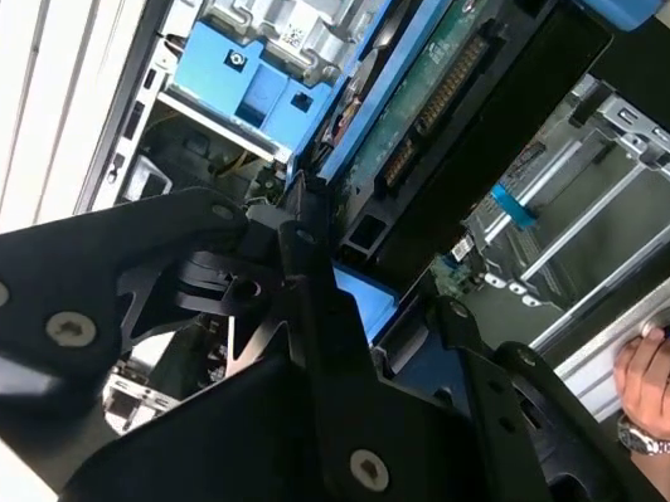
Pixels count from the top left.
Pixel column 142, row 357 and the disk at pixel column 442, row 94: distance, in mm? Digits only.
387
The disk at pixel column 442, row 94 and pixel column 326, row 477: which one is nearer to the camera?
pixel column 326, row 477
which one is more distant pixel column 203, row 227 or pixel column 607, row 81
pixel column 607, row 81
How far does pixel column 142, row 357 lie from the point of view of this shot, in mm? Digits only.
425
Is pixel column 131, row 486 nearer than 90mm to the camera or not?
Yes.
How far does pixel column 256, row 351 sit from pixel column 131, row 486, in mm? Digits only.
44
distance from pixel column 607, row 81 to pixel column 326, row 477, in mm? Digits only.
282
